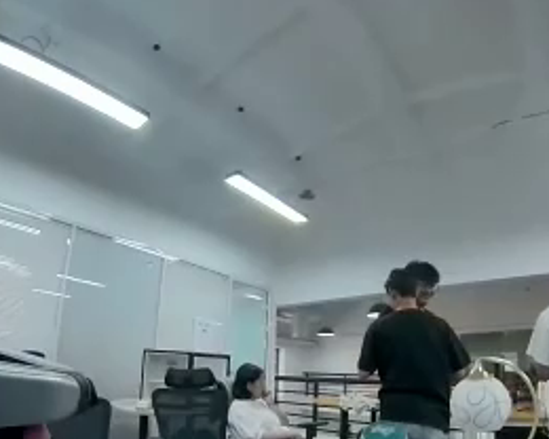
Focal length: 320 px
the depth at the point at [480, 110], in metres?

3.19 m

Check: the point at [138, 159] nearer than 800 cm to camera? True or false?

true

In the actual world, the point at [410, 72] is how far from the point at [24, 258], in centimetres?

395 cm

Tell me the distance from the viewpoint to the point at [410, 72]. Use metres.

2.98 m

